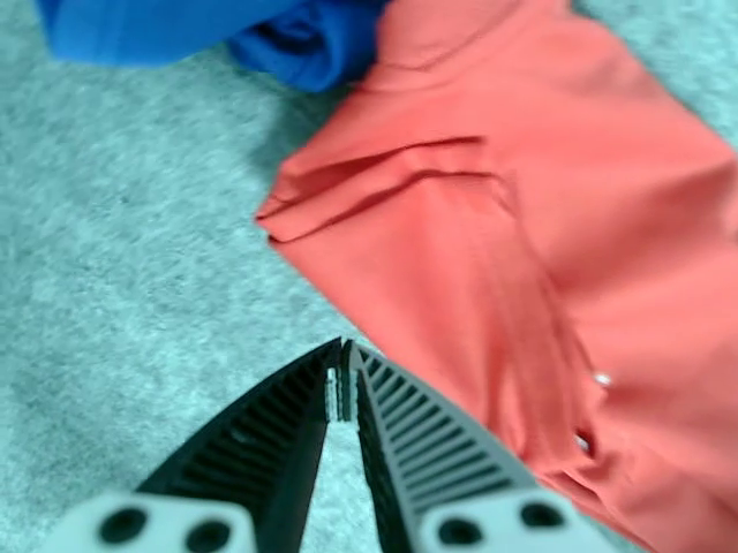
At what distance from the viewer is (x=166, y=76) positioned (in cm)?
17.0

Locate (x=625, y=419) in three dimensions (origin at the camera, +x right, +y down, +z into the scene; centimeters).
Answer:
(9.8, 5.5, 19.5)

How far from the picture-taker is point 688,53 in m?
0.178

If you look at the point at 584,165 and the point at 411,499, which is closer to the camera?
the point at 411,499

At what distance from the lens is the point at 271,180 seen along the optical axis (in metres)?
0.181

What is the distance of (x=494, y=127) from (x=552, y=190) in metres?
0.029

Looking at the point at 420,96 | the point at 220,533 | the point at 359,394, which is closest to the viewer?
the point at 220,533

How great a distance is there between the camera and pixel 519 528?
7.1 centimetres

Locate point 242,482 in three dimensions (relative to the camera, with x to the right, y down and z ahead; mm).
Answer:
(-19, 34, 84)

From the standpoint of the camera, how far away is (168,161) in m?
0.177

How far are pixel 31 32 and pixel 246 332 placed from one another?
0.119m

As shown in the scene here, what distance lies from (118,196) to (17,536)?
14.9cm

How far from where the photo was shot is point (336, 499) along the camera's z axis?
21.5 centimetres

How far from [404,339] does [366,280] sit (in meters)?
0.025

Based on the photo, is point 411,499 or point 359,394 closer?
point 411,499

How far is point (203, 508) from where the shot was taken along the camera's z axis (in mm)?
72

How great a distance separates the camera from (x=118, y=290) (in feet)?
0.617

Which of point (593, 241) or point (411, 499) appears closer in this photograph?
point (411, 499)

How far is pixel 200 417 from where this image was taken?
0.203 metres

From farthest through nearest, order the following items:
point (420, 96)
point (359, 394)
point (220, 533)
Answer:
1. point (420, 96)
2. point (359, 394)
3. point (220, 533)

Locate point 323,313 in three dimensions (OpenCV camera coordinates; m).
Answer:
(-0.014, 0.016, 0.195)

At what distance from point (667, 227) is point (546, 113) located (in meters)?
0.058

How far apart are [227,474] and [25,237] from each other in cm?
14.2
